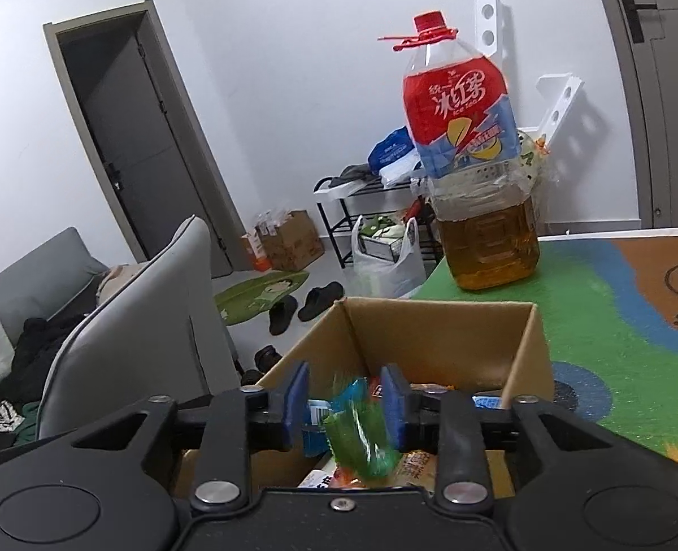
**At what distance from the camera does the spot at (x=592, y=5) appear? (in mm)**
about 1180 mm

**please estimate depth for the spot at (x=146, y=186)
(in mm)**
about 2795 mm

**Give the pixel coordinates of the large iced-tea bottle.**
(x=478, y=169)

